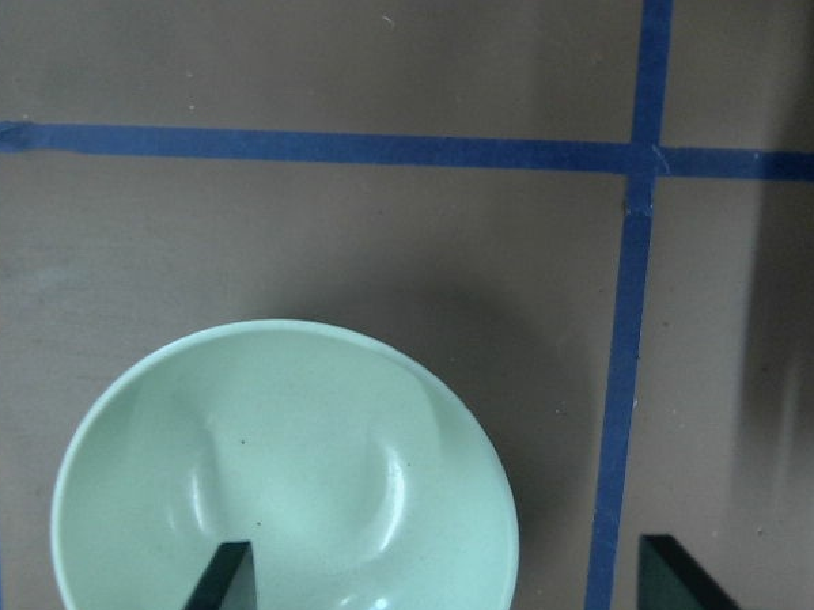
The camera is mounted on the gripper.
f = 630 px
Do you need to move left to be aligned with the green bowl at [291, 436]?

Yes.

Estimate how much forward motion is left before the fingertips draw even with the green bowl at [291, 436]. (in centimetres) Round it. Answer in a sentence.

Along the tool axis, the green bowl at [291, 436] sits beyond the tool tip by 7 centimetres.

